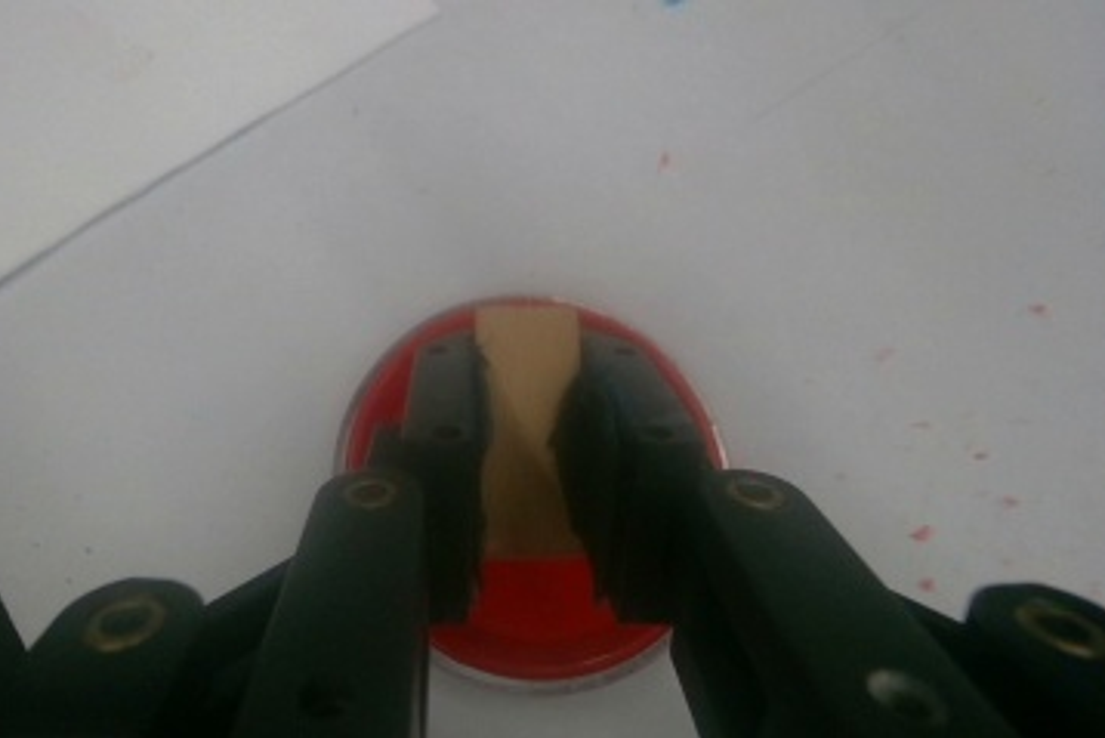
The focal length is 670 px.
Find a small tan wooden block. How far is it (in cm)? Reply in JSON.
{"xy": [529, 335], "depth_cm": 9.9}
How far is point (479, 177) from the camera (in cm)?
17.2
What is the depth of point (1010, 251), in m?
0.175
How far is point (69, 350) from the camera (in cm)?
15.0
